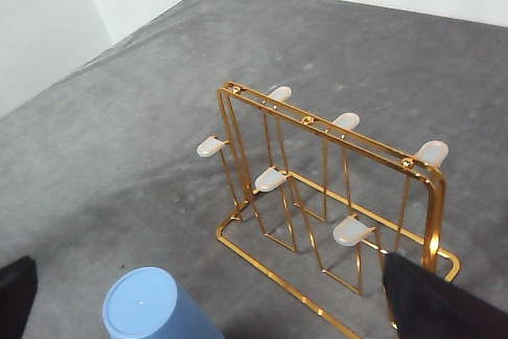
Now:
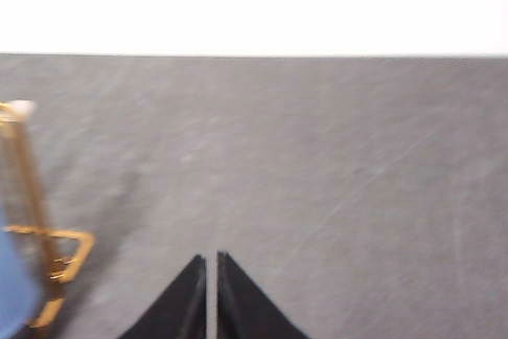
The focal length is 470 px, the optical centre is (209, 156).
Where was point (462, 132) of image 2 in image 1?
out of view
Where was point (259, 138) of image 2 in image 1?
hidden
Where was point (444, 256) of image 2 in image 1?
out of view
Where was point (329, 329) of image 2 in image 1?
out of view
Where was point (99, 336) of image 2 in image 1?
out of view
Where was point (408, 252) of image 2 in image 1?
out of view
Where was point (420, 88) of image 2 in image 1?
out of view
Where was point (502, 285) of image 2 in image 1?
out of view
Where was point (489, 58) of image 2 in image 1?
out of view
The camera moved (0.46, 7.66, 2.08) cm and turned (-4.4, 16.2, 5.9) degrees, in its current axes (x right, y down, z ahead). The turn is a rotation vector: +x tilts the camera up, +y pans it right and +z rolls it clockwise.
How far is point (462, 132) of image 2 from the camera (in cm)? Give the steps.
Same point in image 1: out of view, so can't triangulate
Depth by eye: about 45.5 cm
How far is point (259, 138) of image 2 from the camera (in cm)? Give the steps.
Same point in image 1: hidden, so can't triangulate
Depth by eye: about 48.7 cm
